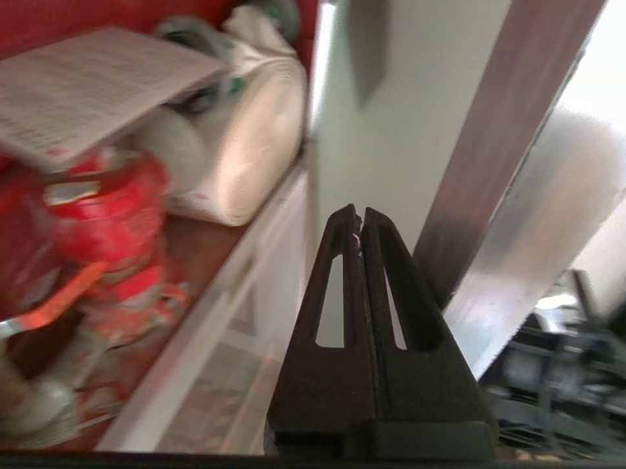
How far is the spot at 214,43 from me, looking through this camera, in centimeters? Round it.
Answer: 55 cm.
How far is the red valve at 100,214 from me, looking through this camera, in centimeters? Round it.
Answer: 38 cm.
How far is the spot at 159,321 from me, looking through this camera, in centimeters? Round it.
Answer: 49 cm.
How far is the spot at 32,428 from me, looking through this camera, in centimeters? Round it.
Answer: 39 cm.
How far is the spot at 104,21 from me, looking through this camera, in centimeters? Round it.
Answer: 47 cm.
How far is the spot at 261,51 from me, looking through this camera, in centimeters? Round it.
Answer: 65 cm.
